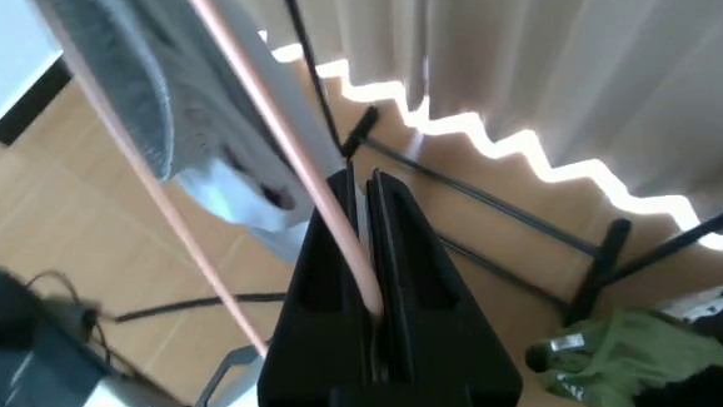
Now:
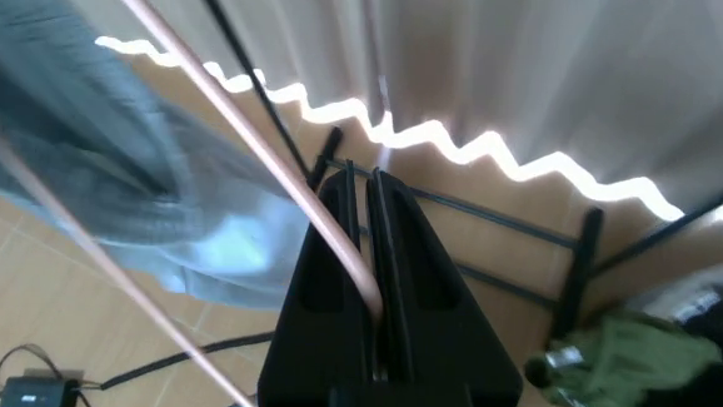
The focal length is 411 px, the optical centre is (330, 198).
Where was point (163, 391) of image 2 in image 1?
[172, 333]
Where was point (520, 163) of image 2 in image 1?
[553, 165]
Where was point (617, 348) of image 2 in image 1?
[622, 336]
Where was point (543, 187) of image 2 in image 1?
[572, 191]
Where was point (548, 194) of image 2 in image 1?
[577, 199]
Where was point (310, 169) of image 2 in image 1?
[342, 143]
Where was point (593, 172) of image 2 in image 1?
[626, 183]
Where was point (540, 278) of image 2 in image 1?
[556, 280]
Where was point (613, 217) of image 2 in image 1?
[640, 229]
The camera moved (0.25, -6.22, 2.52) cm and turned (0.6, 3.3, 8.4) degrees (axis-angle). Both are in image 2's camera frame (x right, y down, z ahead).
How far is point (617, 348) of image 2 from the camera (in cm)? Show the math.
Match in image 1: (622, 336)
Lens distortion: small
Without the rotation = (622, 336) rotated by (-0.6, -3.3, -8.4) degrees = (605, 294)
Disparity in y = 294 - 348 = -54 px
Pixels from centre = 294 - 198 = 96 px
Depth = (focal length * move down - pixels from centre * move ahead) / disparity = (411 * (-6.22) - 96 * 2.52) / (-54) = (-2556.42 - 241.92) / (-54) = -2798.34 / (-54) = 51.8 cm
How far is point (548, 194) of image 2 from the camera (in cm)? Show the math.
Match in image 1: (577, 199)
Lens distortion: small
Without the rotation = (577, 199) rotated by (-0.6, -3.3, -8.4) degrees = (544, 170)
Disparity in y = 170 - 194 = -24 px
Pixels from centre = 170 - 198 = -28 px
Depth = (focal length * move down - pixels from centre * move ahead) / disparity = (411 * (-6.22) - (-28) * 2.52) / (-24) = (-2556.42 - (-70.56)) / (-24) = -2485.86 / (-24) = 103.6 cm
